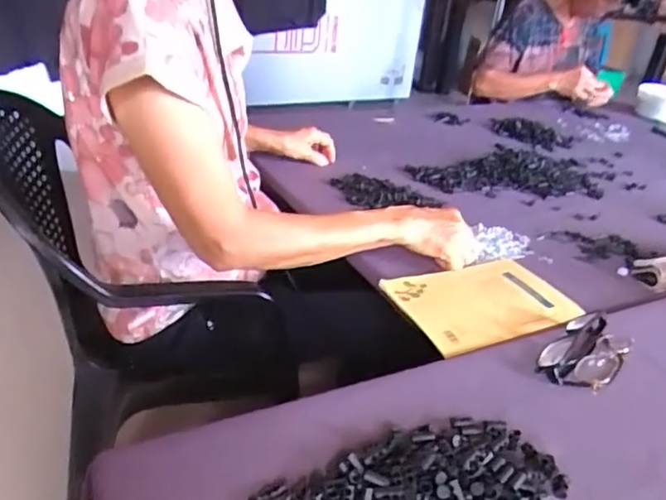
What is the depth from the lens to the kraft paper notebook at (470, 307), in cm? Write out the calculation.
Edges: (379, 281), (583, 313)
True size parallel to the image plane ~ 24.7 cm
Size in the image = sqrt((583 - 379)**2 + (313 - 281)**2) = 206 px
Focal length ~ 570 px
Depth = focal length * true size / size in the image = 570 * 24.7 / 206 = 68.3 cm
